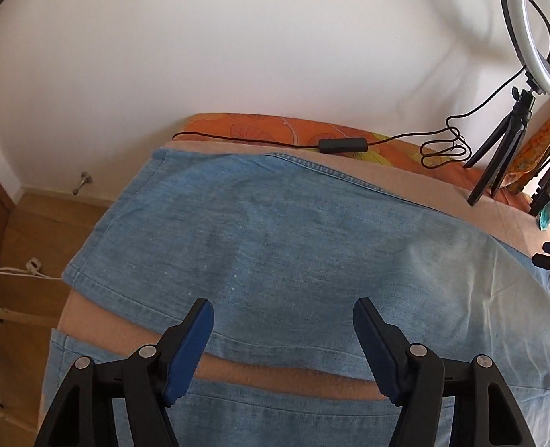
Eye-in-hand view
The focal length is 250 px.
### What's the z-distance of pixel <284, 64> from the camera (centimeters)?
32 centimeters

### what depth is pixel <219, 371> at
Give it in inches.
6 inches

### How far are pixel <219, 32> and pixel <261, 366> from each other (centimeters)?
43 centimeters

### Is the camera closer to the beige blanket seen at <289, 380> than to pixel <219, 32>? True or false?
True

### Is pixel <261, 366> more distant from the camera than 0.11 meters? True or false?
True

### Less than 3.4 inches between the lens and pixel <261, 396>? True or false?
False

